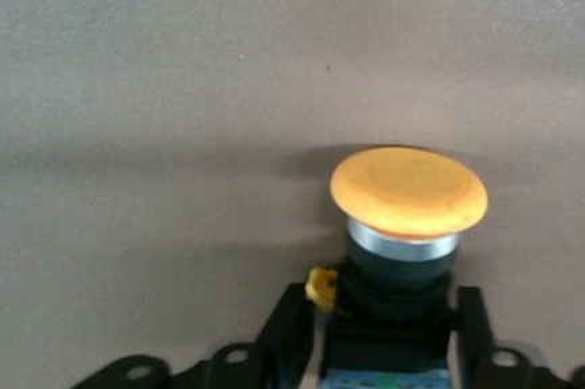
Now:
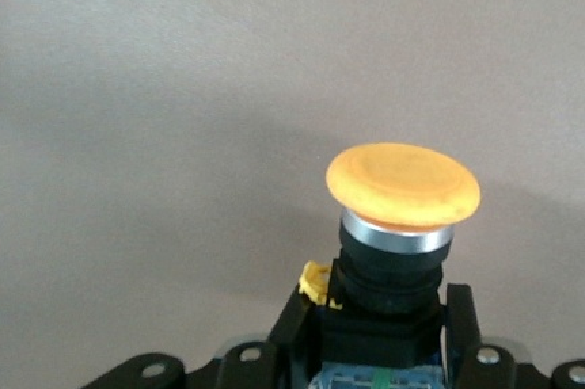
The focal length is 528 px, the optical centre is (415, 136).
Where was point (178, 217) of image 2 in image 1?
[41, 211]
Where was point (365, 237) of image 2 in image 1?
moved
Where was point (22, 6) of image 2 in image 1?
out of view
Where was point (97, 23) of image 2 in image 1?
out of view
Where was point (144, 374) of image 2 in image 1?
on the gripper
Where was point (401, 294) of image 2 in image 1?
moved
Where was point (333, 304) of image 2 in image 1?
moved
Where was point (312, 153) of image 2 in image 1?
[225, 51]
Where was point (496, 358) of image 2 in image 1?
on the gripper
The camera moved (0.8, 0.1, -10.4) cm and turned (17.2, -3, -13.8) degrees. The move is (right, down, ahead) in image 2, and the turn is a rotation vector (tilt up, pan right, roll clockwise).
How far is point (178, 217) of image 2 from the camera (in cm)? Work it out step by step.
Match in image 1: (41, 211)
Lens distortion: small
With the camera's turn undone = (41, 211) rotated by (-17.2, 3, 13.8) degrees = (33, 282)
Shift in x = 33 - 178 = -145 px
Pixels from centre = 33 - 415 = -382 px
Depth = (focal length × move right - pixels from centre × move ahead) / shift = (528 × 0.8 - (-382) × (-10.4)) / (-145) = (422.4 - 3972.8) / (-145) = -3550.4 / (-145) = 24.5 cm
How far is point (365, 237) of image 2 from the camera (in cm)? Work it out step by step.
Match in image 1: it moved, so can't triangulate
Depth ≈ 12.6 cm
